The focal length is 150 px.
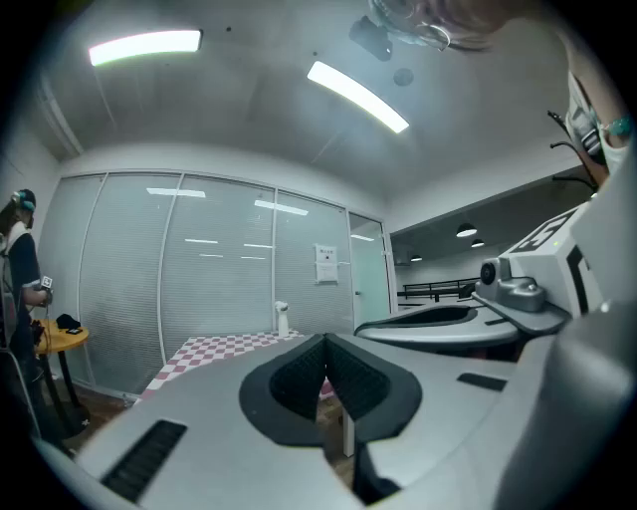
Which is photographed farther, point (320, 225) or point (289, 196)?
point (320, 225)

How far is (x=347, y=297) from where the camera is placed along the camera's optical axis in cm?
195.6

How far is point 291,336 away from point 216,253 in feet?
3.41

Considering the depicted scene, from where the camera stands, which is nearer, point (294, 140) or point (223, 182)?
point (223, 182)

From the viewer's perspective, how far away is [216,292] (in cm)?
120.5

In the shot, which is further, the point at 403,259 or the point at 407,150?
the point at 403,259

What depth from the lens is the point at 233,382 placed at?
2.04 inches

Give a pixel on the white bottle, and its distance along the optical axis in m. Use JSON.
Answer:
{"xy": [283, 319], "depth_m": 1.246}

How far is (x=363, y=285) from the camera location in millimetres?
2182

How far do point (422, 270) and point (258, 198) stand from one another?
7.03 meters

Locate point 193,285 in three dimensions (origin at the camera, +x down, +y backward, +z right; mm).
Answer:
(264, -1107, -1143)

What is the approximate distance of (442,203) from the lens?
1.92m

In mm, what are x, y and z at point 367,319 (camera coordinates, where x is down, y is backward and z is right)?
(952, -2107, 715)

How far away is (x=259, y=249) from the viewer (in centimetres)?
149.4

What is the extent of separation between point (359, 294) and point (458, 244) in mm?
5628

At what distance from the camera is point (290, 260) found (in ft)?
5.40

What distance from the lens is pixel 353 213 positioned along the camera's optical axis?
7.683 feet

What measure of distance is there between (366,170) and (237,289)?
3.03 metres
